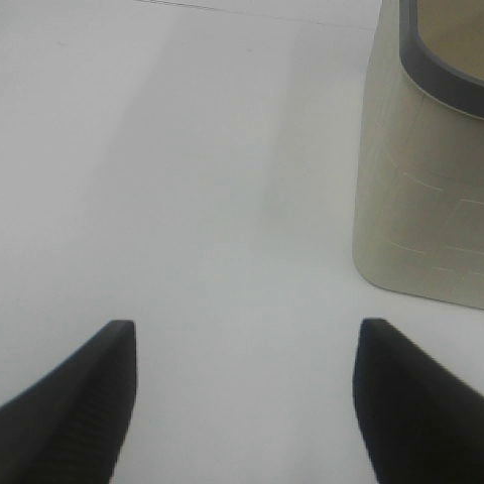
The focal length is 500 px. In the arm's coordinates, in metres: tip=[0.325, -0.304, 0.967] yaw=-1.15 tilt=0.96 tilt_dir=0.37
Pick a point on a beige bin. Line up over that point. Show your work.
Beige bin: pixel (468, 202)
Going straight down, the gripper lands: below the picture
Gap right in the picture: about 0.145 m
Gap up in the picture: about 0.138 m
Picture right, in the arm's axes = (cos(yaw), sin(yaw)) = (cos(-1.15), sin(-1.15)) = (0.408, -0.913)
Picture up, in the arm's axes = (-sin(yaw), cos(yaw)) = (0.913, 0.408)
Move = gap right * picture right + gap up * picture up = 0.145 * (0.408, -0.913) + 0.138 * (0.913, 0.408) = (0.185, -0.076) m
Target = tip + move = (0.325, -0.304) + (0.185, -0.076) = (0.510, -0.380) m
Length of the move = sqrt(0.185^2 + (-0.076)^2) = 0.200 m
Lined up already (within 0.02 m)? 0.200 >= 0.02, so no
